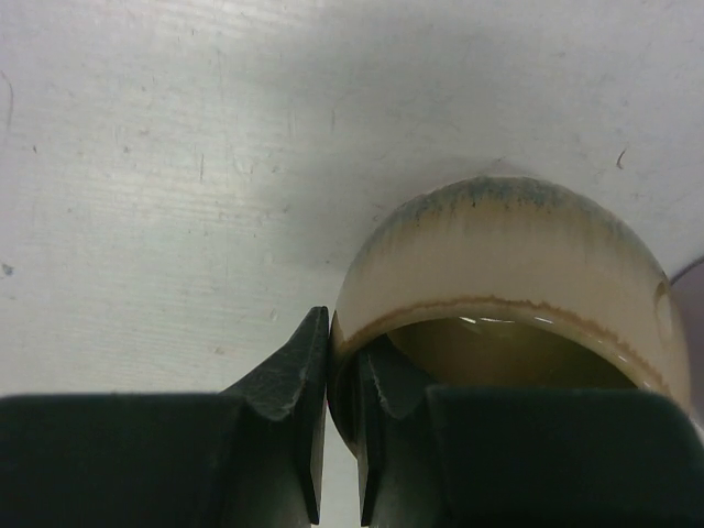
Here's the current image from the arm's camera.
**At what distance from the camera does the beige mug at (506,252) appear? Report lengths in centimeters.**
That's 9.5 cm.

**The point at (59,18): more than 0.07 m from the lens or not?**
yes

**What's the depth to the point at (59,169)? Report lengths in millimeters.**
The point at (59,169) sits about 162 mm away.

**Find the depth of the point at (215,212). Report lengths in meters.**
Roughly 0.173 m.

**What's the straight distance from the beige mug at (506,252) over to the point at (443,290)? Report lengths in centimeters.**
About 1.6 cm.

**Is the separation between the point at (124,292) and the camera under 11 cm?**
no

